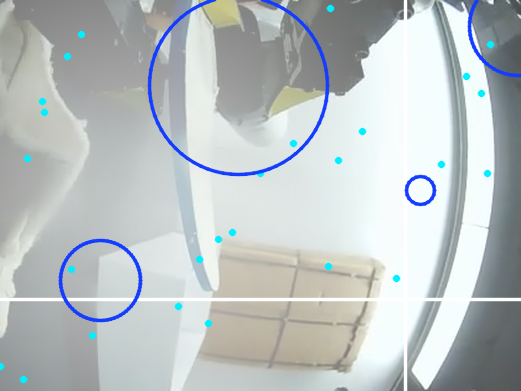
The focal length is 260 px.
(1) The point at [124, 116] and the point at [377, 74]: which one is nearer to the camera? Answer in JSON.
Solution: {"result": "point at [124, 116]"}
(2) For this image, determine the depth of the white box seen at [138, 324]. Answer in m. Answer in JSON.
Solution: {"result_m": 0.324}
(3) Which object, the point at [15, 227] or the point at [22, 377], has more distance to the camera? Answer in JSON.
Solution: {"result": "point at [22, 377]"}
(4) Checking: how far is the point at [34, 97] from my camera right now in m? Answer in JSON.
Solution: {"result_m": 0.115}
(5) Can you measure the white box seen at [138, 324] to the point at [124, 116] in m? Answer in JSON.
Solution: {"result_m": 0.320}
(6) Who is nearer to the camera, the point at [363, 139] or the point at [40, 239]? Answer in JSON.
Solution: {"result": "point at [40, 239]"}
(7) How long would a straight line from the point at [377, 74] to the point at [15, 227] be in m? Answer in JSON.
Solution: {"result_m": 2.031}
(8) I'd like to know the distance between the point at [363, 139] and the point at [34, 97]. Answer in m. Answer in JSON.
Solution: {"result_m": 1.748}
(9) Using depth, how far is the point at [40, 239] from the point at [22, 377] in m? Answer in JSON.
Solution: {"result_m": 0.174}
